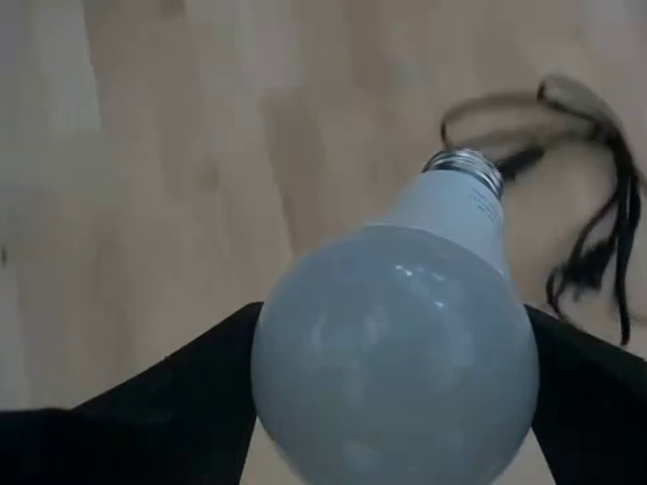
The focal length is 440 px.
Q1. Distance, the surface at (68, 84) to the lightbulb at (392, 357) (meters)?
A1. ~0.399m

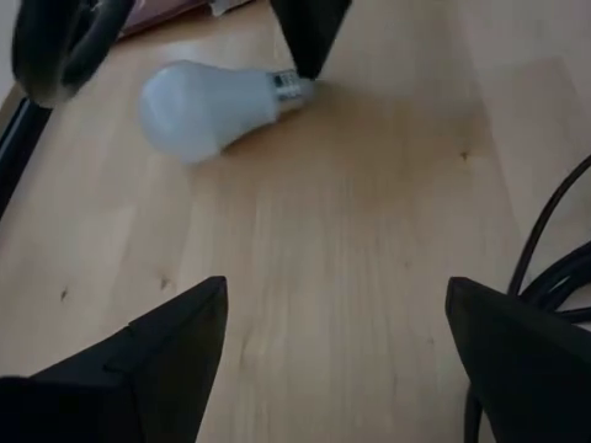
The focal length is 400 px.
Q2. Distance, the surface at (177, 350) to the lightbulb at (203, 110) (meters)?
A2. ~0.189m

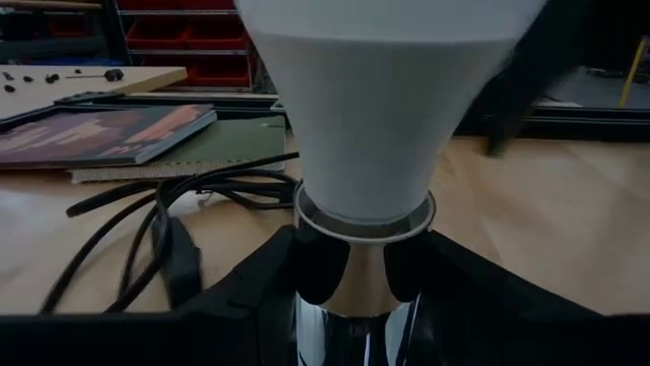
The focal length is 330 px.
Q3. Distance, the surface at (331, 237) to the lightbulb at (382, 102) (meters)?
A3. ~0.034m

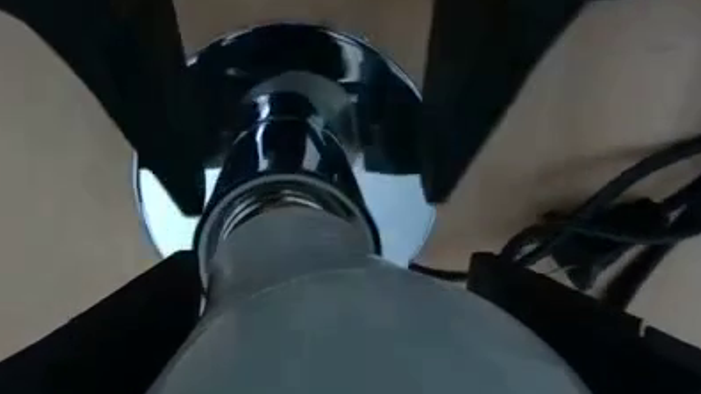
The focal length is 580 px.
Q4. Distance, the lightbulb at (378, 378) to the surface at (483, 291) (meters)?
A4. ~0.055m

